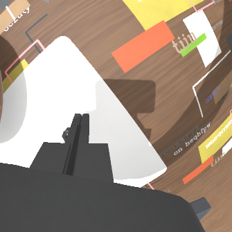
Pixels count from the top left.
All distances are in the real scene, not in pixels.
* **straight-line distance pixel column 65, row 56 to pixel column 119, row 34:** 2 inches
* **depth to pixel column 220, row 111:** 7 inches
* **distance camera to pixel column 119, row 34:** 5 inches
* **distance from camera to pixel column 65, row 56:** 5 inches
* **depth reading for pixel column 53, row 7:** 4 inches
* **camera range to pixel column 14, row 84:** 5 inches
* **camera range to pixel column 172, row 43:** 5 inches
